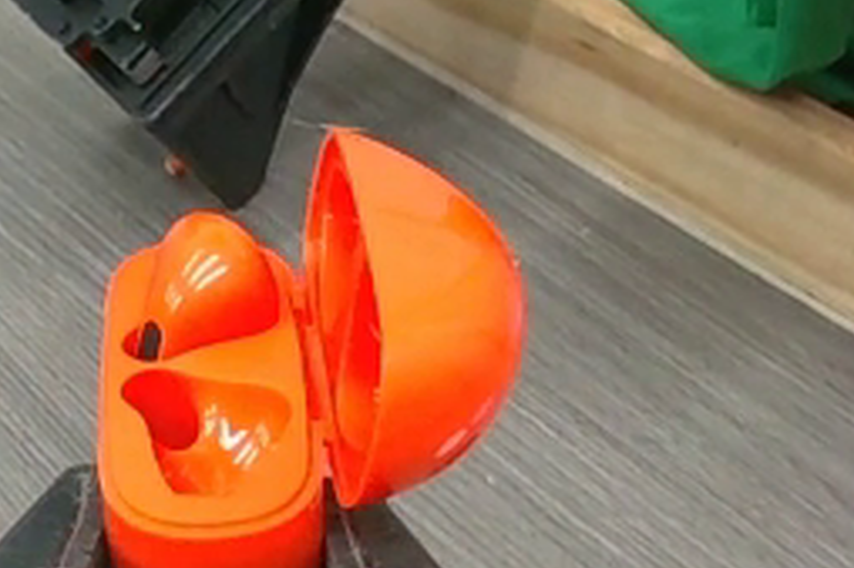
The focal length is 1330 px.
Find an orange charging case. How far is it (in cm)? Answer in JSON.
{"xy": [263, 381], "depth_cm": 12.7}
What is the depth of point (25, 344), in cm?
36.5
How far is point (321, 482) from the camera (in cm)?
11.7
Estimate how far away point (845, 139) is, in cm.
34.8
